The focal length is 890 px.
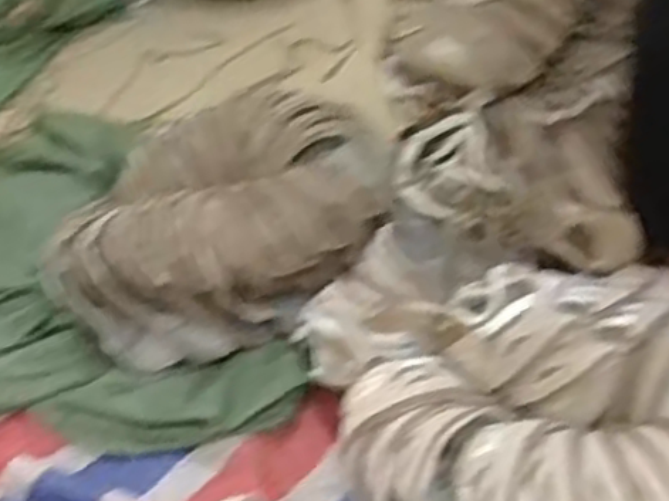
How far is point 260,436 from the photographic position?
99.4 cm

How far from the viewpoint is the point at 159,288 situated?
1049mm

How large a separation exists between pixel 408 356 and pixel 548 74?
336 millimetres

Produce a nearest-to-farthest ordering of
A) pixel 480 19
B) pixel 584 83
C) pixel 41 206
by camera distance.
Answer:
pixel 480 19
pixel 584 83
pixel 41 206

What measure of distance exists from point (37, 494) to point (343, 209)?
1.582 ft

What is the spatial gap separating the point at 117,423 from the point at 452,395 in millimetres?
393

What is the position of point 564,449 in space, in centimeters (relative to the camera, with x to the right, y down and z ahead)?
(20.3, 17.8, 81.1)

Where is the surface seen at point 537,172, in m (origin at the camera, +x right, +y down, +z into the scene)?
(0.201, -0.077, 0.922)

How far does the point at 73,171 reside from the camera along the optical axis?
130.5cm

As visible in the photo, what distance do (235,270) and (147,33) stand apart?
83.6 centimetres

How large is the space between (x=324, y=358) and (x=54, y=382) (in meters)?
0.339

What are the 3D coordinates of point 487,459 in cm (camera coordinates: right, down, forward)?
(14.1, 19.4, 83.8)

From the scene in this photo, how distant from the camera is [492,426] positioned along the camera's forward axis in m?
0.876

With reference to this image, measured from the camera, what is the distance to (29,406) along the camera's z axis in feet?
3.410

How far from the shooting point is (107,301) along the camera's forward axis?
1.057m

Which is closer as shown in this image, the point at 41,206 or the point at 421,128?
the point at 421,128

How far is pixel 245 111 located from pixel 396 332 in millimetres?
402

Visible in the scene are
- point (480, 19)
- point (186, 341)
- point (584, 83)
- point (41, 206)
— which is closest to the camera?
point (480, 19)

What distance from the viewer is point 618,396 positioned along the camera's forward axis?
892 mm

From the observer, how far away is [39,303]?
3.794 feet

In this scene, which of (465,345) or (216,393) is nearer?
(465,345)

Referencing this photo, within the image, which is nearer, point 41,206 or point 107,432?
point 107,432

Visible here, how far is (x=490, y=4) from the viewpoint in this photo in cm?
88.0
